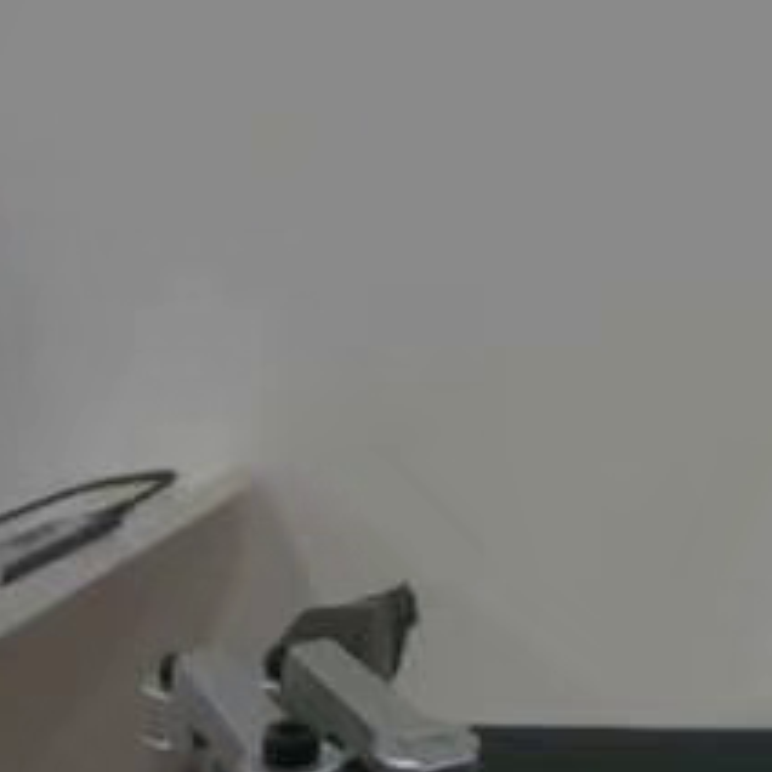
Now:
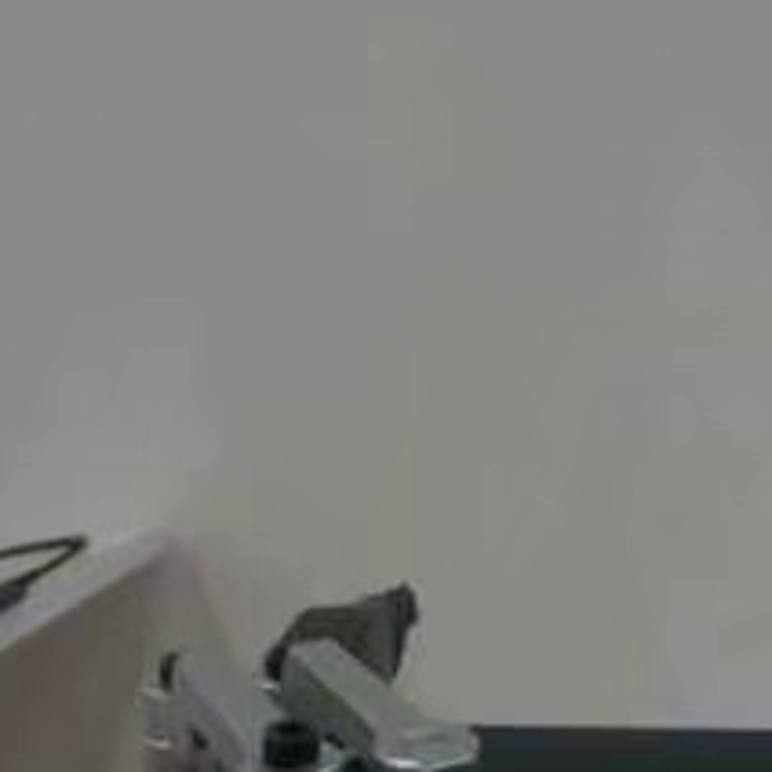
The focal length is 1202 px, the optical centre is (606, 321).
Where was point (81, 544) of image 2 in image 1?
[171, 478]
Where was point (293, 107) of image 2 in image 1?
[379, 52]
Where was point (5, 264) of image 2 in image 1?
[98, 204]
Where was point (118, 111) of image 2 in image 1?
[208, 54]
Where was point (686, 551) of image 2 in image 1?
[761, 500]
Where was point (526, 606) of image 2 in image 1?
[600, 550]
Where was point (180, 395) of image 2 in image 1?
[265, 335]
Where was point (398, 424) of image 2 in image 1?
[478, 368]
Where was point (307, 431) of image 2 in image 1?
[389, 373]
